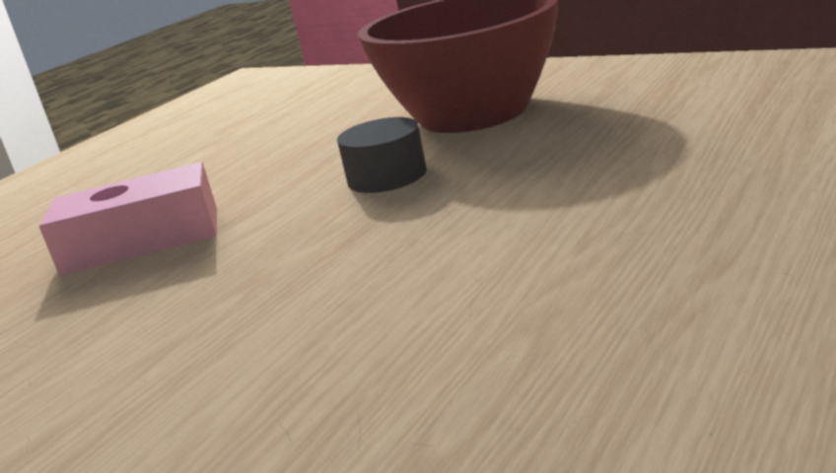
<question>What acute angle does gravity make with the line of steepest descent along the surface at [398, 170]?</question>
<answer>0 deg</answer>
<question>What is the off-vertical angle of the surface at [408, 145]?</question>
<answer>0 deg</answer>
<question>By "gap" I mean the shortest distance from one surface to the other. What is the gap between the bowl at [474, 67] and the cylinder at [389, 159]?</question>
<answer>2.2 centimetres</answer>
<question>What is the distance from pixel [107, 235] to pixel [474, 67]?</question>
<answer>18.1 centimetres</answer>
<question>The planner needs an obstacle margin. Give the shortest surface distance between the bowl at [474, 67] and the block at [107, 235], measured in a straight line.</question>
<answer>9.9 centimetres</answer>
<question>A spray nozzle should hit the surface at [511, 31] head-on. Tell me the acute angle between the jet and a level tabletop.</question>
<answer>8 deg</answer>
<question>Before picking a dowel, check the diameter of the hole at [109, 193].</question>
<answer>1.7 centimetres</answer>
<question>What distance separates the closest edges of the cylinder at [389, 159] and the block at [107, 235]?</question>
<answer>6.2 centimetres</answer>
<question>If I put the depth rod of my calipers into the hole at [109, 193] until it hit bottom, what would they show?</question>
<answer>0.4 centimetres</answer>
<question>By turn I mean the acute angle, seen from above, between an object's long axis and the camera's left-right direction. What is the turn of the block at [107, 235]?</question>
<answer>12 deg</answer>
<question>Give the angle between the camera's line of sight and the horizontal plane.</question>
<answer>25 deg</answer>
